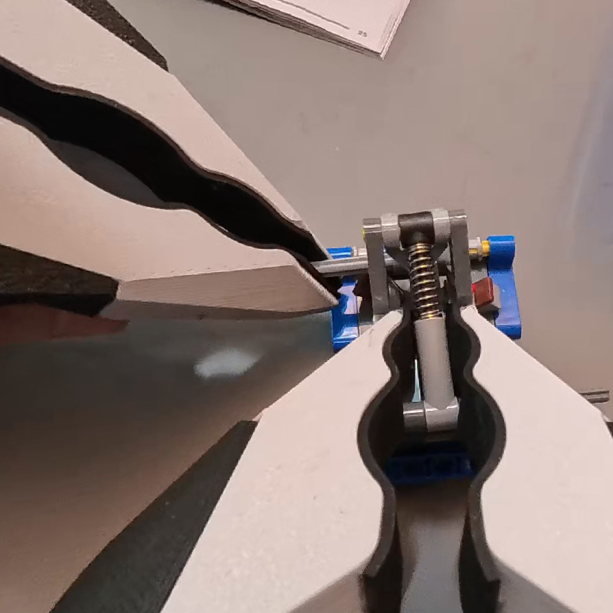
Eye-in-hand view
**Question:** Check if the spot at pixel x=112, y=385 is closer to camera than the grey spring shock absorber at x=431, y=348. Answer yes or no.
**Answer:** no

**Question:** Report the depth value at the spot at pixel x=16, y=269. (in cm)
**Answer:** Maybe 11.0cm.

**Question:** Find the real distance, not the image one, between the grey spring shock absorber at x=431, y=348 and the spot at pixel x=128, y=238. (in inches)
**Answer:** Looks like 2.6in.

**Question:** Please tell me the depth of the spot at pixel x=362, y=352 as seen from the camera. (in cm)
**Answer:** About 11.2cm.

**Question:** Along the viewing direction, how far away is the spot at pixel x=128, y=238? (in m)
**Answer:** Approximately 0.124m.

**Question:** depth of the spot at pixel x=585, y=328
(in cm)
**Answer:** 17.7cm from the camera.

